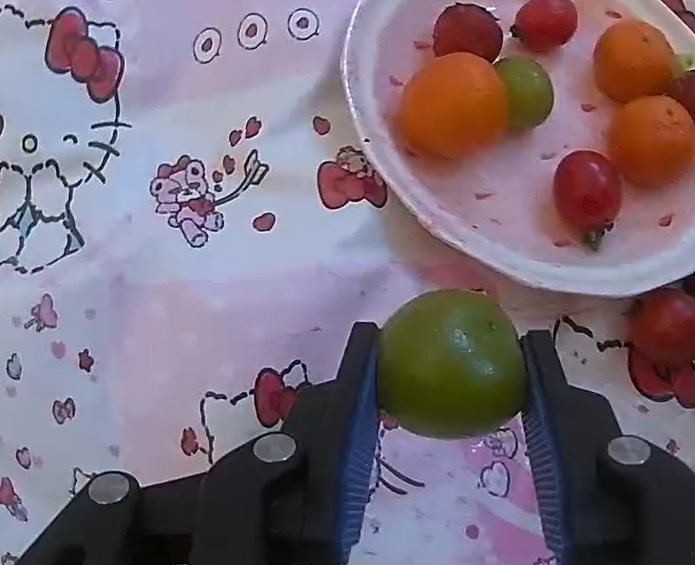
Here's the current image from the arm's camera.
measured depth of the white plate seen at (359, 92): 212 mm
measured depth of the pink cartoon-cat bedspread seen at (83, 165): 212 mm
measured depth of the spot at pixel (225, 221): 207 mm
measured depth of the spot at pixel (568, 116): 245 mm
measured depth of the spot at pixel (538, 186): 231 mm
